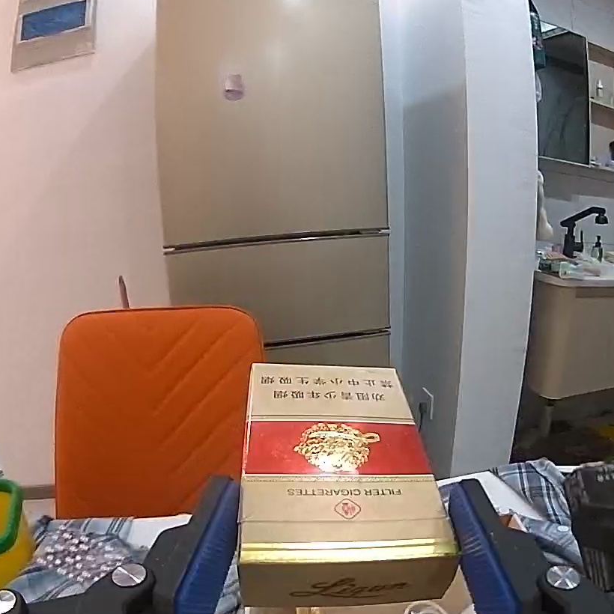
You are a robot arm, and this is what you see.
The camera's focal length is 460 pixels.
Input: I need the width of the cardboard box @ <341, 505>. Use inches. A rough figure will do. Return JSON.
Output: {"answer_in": 2}
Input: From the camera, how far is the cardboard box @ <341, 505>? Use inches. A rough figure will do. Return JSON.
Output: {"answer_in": 4}
